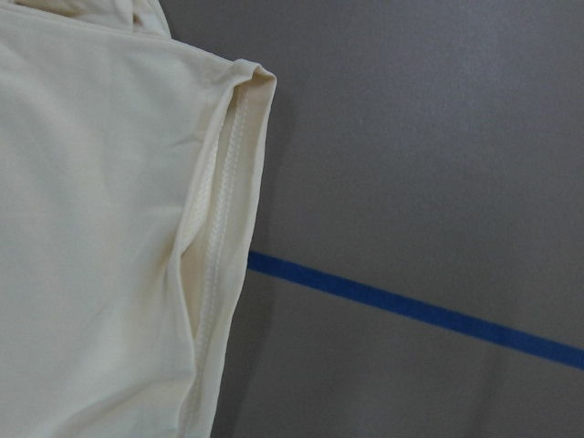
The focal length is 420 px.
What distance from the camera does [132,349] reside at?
218 mm

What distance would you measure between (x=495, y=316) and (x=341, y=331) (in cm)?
8.0

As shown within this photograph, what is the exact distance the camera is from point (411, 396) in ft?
0.712

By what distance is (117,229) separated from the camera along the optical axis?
22.3 centimetres

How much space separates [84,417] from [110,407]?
0.045 ft

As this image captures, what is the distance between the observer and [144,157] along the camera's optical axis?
22.6 centimetres

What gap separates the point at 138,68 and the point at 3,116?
7.7 centimetres

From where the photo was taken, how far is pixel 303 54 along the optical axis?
23.1 centimetres

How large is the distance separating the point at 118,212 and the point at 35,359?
0.286 ft

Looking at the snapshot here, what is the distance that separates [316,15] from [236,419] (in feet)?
0.720

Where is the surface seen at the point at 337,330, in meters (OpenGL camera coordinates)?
(0.023, -0.059, -0.219)

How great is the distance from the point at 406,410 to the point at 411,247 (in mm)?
83

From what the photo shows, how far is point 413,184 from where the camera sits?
223 mm

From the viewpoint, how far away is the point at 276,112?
8.97 inches

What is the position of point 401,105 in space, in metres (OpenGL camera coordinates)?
(0.058, 0.060, -0.226)

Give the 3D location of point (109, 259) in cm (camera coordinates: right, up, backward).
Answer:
(-9.7, -2.2, -22.3)

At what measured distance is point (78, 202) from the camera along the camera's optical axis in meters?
0.224

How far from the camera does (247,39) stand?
232 mm
